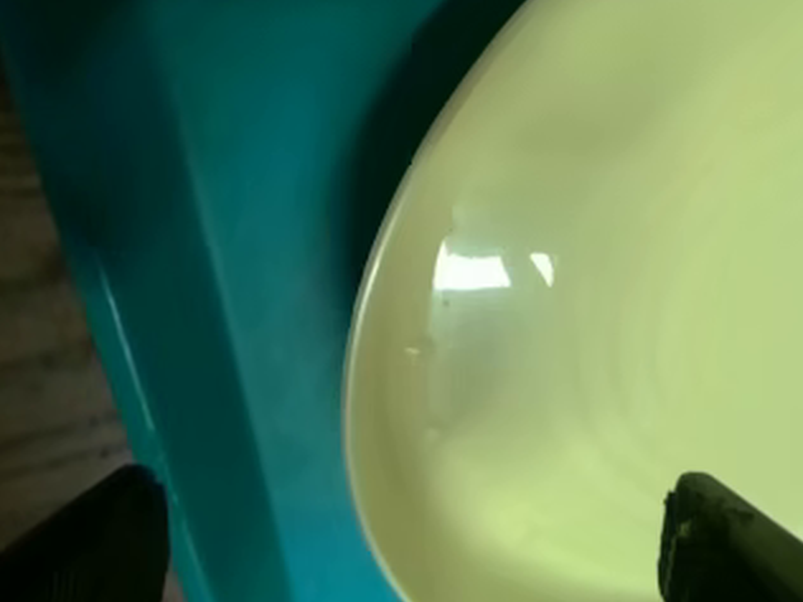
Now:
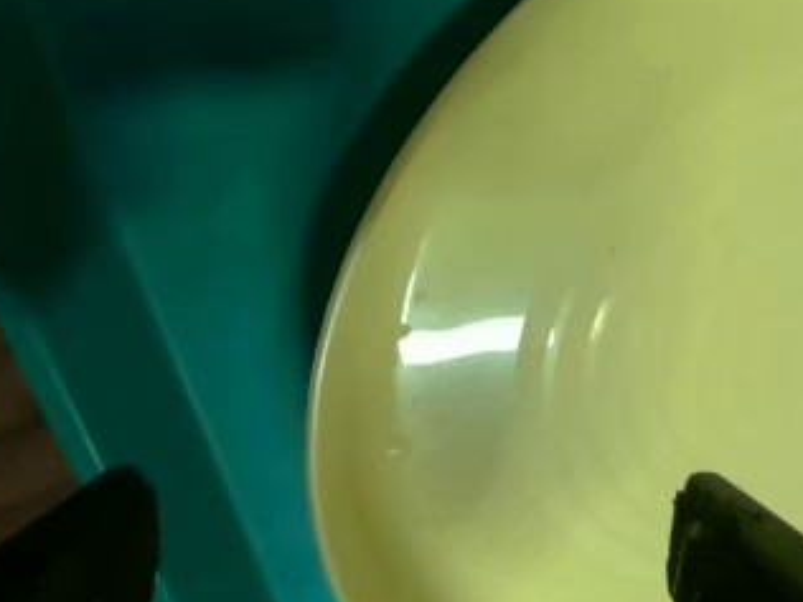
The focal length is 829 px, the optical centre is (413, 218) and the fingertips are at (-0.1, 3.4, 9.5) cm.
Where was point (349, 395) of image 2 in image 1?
[387, 308]
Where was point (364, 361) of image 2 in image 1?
[404, 285]
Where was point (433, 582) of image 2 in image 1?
[433, 485]
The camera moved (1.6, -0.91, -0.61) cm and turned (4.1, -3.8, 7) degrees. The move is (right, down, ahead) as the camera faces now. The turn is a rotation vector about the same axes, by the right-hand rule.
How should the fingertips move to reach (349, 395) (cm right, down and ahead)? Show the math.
Match in image 1: (387, 308)
Lens distortion: small
With the camera's turn undone = (387, 308) rotated by (-4.1, 3.8, -7) degrees = (457, 368)
Disparity in x = 457 − 349 = 108 px
Pixels from centre = 457 − 413 = 44 px
Depth = (focal length × move right − pixels from centre × move ahead) / disparity = (829 × 1.6 − 44 × (-0.61)) / 108 = (1326.4 − (-26.84)) / 108 = 1353.24 / 108 = 12.5 cm
Right of the camera = (x − centre x) × depth / focal length = (349 − 413) × 12.5 / 829 = -1.0 cm
Down from the camera = (y − centre y) × depth / focal length = (395 − 218) × 12.5 / 829 = 2.7 cm
Offset = (right, down, depth) − fingertips = (-1.0, 2.7, 12.5) − (-0.1, 3.4, 9.5) = (-0.9, -0.7, 3.0) cm
Would closing now pinch that exact spot? no
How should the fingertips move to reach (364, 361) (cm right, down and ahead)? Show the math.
Match in image 1: (404, 285)
Lens distortion: small
With the camera's turn undone = (404, 285) rotated by (-4.1, 3.8, -7) degrees = (471, 342)
Disparity in x = 471 − 364 = 107 px
Pixels from centre = 471 − 413 = 58 px
Depth = (focal length × move right − pixels from centre × move ahead) / disparity = (829 × 1.6 − 58 × (-0.61)) / 107 = (1326.4 − (-35.38)) / 107 = 1361.78 / 107 = 12.7 cm
Right of the camera = (x − centre x) × depth / focal length = (364 − 413) × 12.7 / 829 = -0.8 cm
Down from the camera = (y − centre y) × depth / focal length = (361 − 218) × 12.7 / 829 = 2.2 cm
Offset = (right, down, depth) − fingertips = (-0.8, 2.2, 12.7) − (-0.1, 3.4, 9.5) = (-0.7, -1.2, 3.2) cm
Would closing now pinch that exact spot? no
